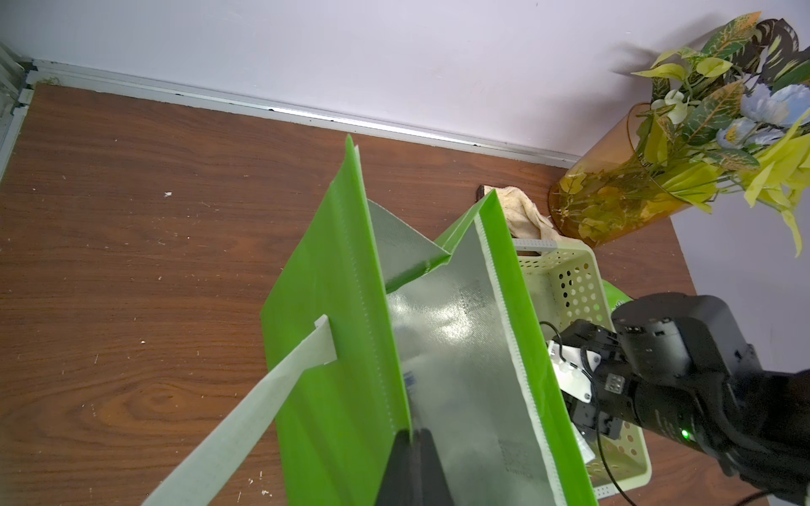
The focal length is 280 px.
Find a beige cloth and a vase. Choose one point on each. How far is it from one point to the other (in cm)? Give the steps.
Beige cloth: pixel (530, 225), depth ≈ 49.8 cm
Vase: pixel (608, 197), depth ≈ 45.9 cm
Offset across the image ≈ 11.7 cm
Depth offset = 49.8 - 45.9 = 3.9 cm
Distance = sqrt(offset across the image^2 + depth offset^2) = sqrt(11.7^2 + 3.9^2) = 12.3 cm
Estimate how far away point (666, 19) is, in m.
0.38
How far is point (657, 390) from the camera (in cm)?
24.0
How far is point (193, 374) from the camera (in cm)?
31.9
